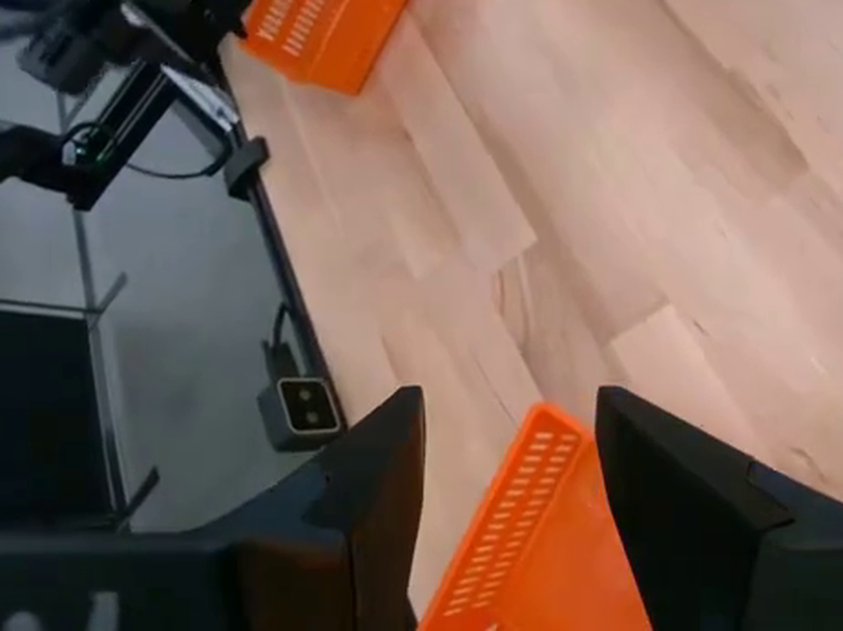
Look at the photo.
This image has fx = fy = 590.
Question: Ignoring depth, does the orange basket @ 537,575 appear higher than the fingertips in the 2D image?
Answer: No.

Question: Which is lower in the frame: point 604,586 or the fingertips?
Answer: In the frame, point 604,586 appears lower than the fingertips.

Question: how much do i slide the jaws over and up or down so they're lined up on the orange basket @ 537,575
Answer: 3.3 cm right and 21.0 cm down, roughly.

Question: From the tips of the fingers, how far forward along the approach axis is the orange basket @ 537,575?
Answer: 16.9 cm from the fingertips.

